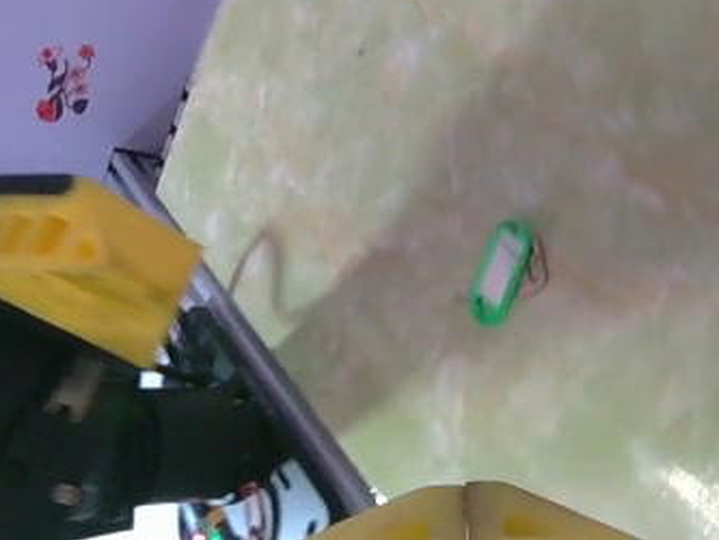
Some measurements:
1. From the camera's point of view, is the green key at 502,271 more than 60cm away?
No.
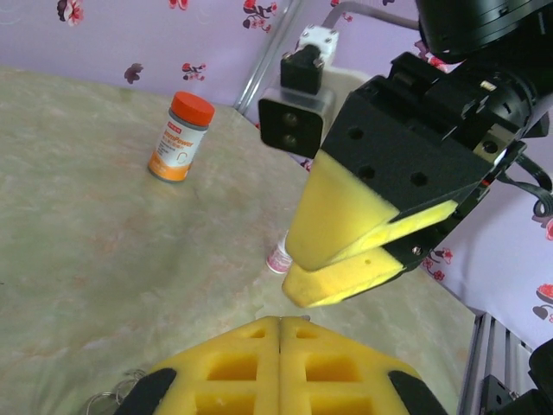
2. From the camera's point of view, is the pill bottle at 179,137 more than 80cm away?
No.
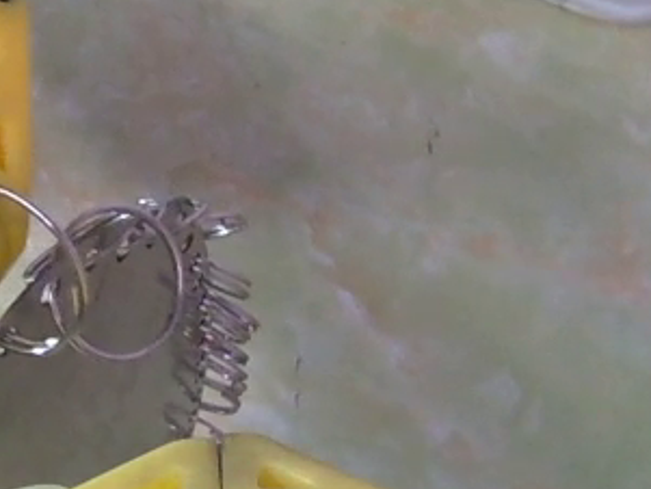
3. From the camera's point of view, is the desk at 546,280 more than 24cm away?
Yes.
